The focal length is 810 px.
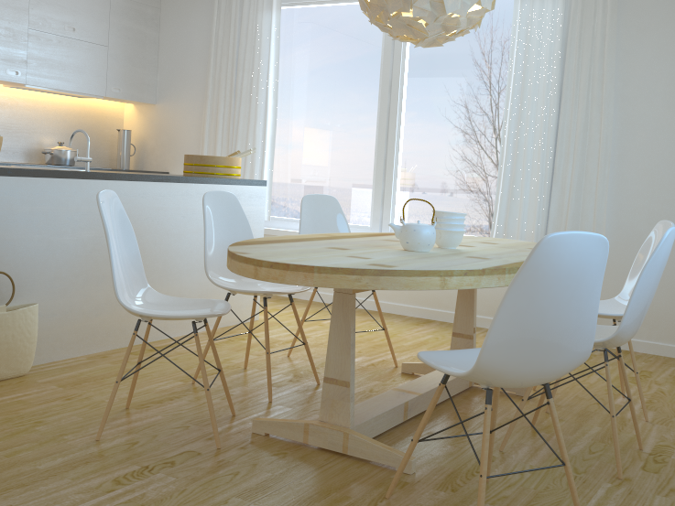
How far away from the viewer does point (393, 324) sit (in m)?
5.69

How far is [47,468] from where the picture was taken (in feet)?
8.71

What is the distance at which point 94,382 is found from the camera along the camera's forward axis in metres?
3.70

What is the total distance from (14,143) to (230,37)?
195 centimetres

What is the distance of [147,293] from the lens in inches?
128

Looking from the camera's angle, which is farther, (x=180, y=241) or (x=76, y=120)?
(x=76, y=120)

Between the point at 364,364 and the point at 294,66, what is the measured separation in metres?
3.10

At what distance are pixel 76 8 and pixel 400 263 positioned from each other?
475 cm

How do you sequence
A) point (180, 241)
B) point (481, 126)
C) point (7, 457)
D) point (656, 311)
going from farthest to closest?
point (481, 126) → point (656, 311) → point (180, 241) → point (7, 457)

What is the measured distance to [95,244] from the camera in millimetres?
4184

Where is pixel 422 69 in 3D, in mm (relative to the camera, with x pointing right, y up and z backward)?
(638, 1372, -6032)

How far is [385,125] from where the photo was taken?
617 cm

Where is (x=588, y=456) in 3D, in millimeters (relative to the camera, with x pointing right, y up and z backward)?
(960, -777, -3135)

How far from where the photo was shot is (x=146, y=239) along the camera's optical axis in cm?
450

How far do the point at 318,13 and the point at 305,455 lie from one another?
14.5ft

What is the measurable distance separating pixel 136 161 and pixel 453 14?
15.6ft

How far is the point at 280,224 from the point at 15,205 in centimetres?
315

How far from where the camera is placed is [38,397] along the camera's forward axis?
11.2ft

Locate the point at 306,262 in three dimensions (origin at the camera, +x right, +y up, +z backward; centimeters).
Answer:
(-10, -3, -259)

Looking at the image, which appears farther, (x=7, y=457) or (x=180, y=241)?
(x=180, y=241)

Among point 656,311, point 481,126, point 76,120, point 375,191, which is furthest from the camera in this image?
point 76,120

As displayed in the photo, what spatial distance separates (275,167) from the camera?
6748mm

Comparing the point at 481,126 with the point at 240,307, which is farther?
the point at 481,126
